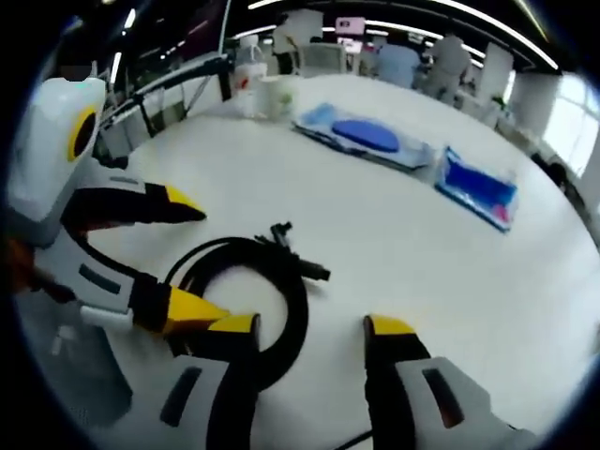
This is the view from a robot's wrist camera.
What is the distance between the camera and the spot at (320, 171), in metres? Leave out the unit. 0.222
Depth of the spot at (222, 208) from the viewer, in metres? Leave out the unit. 0.186
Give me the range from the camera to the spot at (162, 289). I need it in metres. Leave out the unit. 0.089
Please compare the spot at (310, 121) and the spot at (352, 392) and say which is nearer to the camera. spot at (352, 392)
